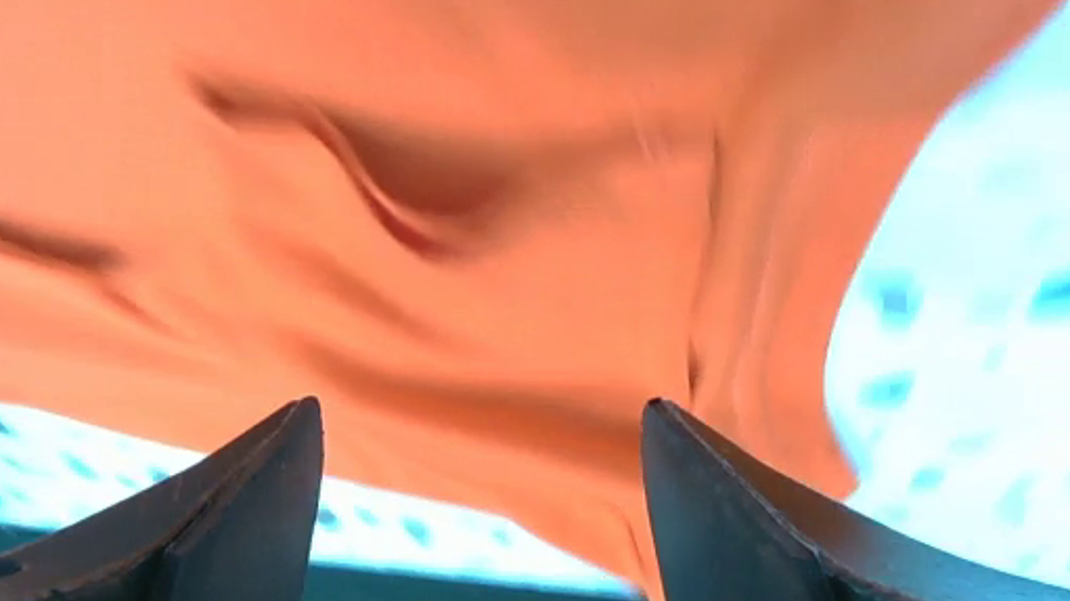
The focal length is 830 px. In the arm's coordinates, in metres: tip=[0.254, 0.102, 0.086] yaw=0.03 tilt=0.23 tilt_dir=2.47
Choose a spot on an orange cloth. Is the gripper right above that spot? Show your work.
Orange cloth: pixel (486, 128)
Going straight down, the gripper lands at: (542, 169)
Gap right in the image ≈ -0.015 m
Gap up in the image ≈ 0.010 m
Image right, in the arm's axes = (cos(yaw), sin(yaw)) = (cos(0.03), sin(0.03)) = (1.000, 0.030)
Image up, in the arm's axes = (-sin(yaw), cos(yaw)) = (-0.030, 1.000)
Move = gap right × image right + gap up × image up = -0.015 × (1.000, 0.030) + 0.010 × (-0.030, 1.000) = (-0.015, 0.010) m
Goal = tip + move = (0.254, 0.102) + (-0.015, 0.010) = (0.239, 0.112) m
Length of the move = √((-0.015)² + 0.010²) = 0.018 m
Lined up (within 0.02 m)? 0.018 < 0.02, so yes
